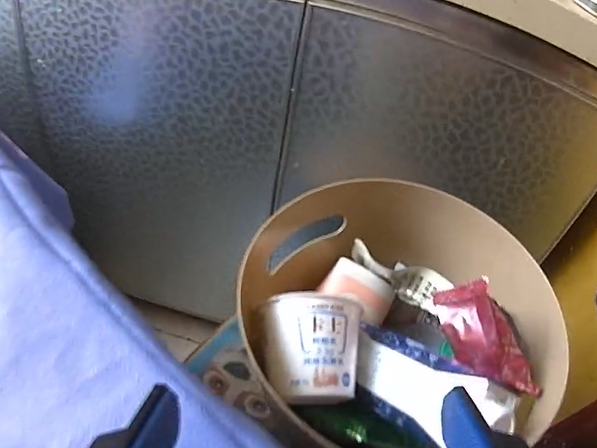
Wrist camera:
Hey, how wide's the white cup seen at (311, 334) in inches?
Looks like 2.2 in.
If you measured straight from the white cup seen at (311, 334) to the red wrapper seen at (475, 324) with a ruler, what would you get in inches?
roughly 3.8 in
